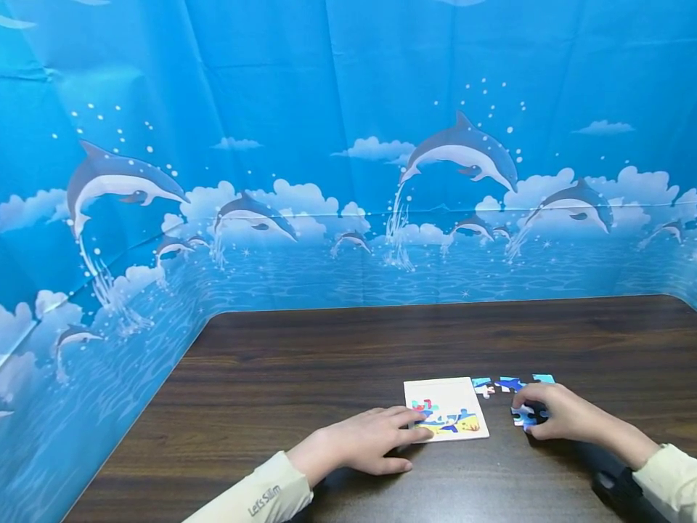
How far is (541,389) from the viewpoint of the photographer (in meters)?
0.431

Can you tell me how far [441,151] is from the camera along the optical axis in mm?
555

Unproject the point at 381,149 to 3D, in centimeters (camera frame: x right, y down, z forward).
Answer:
(5.5, -20.5, 56.3)

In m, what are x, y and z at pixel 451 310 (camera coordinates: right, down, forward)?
(0.218, 0.116, 0.709)

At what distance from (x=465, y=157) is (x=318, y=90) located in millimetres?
257

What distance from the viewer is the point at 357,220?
0.637m

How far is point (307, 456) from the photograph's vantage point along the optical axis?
38.1 centimetres

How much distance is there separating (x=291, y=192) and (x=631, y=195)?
1.947 ft

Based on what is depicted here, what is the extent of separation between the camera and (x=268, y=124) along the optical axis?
567mm

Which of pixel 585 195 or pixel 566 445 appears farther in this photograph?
pixel 585 195

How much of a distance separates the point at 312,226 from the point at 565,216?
46.4 cm

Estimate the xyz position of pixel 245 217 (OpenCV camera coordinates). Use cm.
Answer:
(-19.4, -9.3, 67.2)

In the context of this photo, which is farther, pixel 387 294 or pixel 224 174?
pixel 387 294

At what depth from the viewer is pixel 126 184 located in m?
0.587

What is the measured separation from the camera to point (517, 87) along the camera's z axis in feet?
1.581

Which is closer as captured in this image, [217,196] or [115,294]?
[115,294]

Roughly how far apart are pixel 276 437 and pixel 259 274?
352 mm

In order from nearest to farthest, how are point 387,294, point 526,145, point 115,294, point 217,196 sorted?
point 526,145 < point 115,294 < point 217,196 < point 387,294

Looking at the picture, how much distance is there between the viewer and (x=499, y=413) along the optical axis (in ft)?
1.587

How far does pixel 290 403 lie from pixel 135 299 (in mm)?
324

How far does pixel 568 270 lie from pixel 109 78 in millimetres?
840

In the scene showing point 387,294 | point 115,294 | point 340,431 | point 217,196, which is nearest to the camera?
point 340,431

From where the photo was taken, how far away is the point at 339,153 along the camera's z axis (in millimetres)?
574
